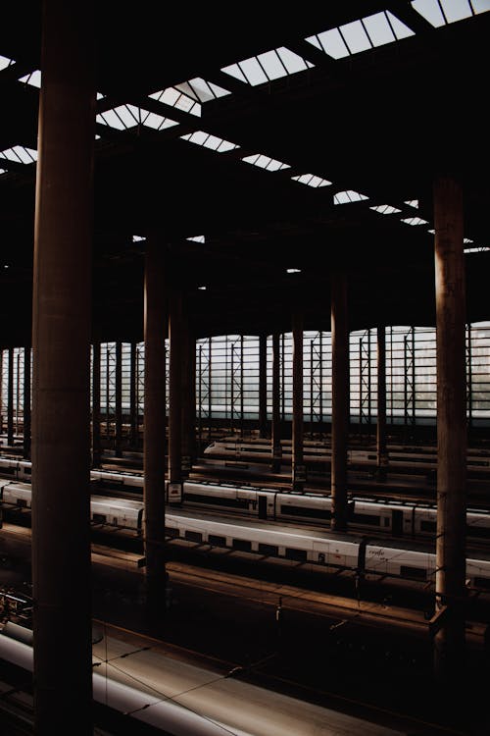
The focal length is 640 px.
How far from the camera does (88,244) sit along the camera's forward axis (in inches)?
263

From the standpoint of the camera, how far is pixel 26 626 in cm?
1395

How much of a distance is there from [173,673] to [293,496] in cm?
1744

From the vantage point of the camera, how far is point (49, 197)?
650cm

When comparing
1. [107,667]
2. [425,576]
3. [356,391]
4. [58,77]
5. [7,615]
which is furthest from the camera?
[356,391]

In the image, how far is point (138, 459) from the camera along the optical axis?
46.8 m

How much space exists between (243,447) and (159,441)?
29.2 meters

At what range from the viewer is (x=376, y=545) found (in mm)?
20578

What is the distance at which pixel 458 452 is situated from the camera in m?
15.6

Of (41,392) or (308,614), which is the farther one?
(308,614)

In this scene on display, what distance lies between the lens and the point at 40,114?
6684 millimetres

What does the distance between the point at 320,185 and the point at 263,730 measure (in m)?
15.2

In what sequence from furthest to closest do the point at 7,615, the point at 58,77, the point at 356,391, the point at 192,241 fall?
1. the point at 356,391
2. the point at 192,241
3. the point at 7,615
4. the point at 58,77

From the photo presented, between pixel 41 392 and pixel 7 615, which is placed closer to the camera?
pixel 41 392

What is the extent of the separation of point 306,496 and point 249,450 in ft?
69.6

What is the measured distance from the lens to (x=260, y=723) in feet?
30.0

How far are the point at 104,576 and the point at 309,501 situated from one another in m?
8.94

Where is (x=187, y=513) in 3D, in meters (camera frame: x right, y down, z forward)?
(-2.33, 5.92, 26.11)

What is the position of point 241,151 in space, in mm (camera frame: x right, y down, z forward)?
(-87, -5477, 16266)

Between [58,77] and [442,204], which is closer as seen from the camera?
[58,77]

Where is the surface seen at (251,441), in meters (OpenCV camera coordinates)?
(0.49, 5.67, 49.84)

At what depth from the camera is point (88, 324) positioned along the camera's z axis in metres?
6.73

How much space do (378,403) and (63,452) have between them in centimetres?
3788
